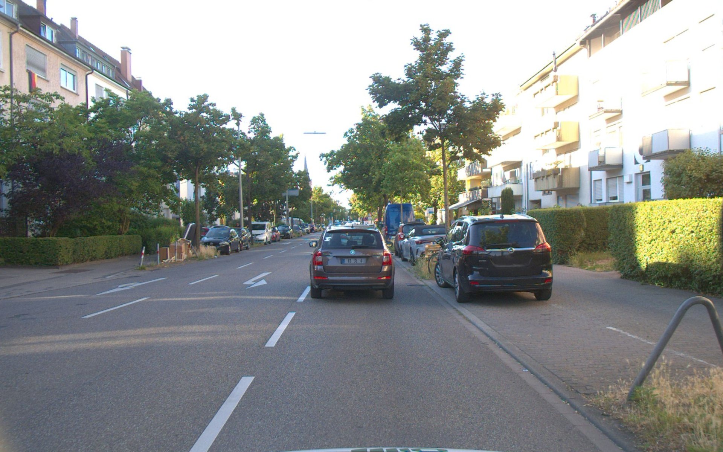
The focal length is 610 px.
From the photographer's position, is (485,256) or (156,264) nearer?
(485,256)

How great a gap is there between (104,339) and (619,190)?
100 ft

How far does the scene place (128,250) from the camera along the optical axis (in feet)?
99.6

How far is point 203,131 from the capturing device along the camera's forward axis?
1221 inches

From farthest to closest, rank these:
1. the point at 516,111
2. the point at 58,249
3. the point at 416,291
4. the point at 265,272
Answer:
the point at 516,111, the point at 58,249, the point at 265,272, the point at 416,291

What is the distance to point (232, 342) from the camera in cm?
772

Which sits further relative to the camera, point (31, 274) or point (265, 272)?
point (31, 274)

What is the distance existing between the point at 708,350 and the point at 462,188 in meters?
68.4

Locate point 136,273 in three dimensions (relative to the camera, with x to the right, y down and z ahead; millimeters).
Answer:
(-8480, 1788, 22299)

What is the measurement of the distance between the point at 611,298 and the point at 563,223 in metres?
8.47

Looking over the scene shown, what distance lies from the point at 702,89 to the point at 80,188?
81.9ft

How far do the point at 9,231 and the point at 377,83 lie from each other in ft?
68.1

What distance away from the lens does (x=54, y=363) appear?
6.60m

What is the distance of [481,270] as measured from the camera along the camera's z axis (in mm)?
11221

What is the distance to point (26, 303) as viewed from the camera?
1350 centimetres

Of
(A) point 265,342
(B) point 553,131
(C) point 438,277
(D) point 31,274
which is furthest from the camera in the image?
(B) point 553,131

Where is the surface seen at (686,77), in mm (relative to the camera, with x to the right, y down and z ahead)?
(13495, -5836, 25706)

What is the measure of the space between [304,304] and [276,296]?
1.51m

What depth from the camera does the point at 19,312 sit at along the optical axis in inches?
455

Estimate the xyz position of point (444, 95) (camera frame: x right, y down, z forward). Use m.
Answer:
(2.21, -3.47, 17.46)

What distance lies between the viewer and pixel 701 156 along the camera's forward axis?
2170 cm

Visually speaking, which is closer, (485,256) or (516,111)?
(485,256)

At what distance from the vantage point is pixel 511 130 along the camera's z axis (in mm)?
52137
